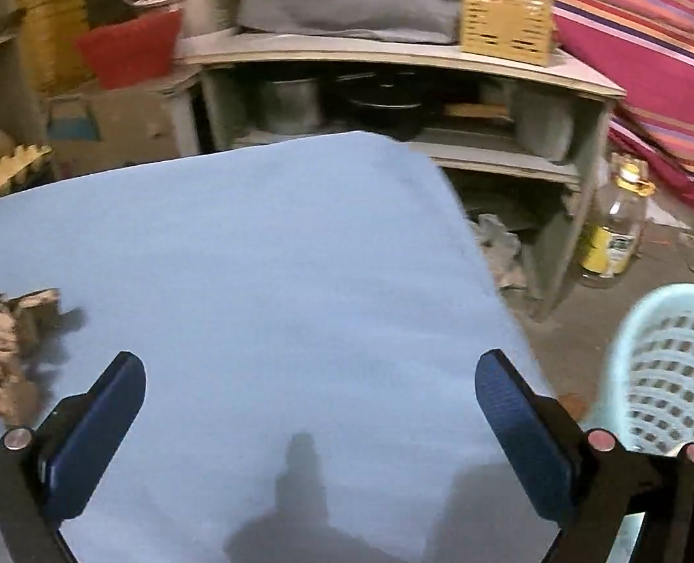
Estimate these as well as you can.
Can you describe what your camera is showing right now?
I see a table covered in plain blue fabric between my two gripper fingers, with a cluttered shelf holding pots behind it, a clear bottle on the floor and a pale blue basket at the right.
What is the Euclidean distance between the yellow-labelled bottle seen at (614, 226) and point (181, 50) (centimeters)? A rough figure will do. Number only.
111
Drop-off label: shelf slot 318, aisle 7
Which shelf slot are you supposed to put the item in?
It should go in shelf slot 318.
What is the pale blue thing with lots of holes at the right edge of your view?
It looks like a plastic basket.
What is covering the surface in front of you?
A plain blue cloth
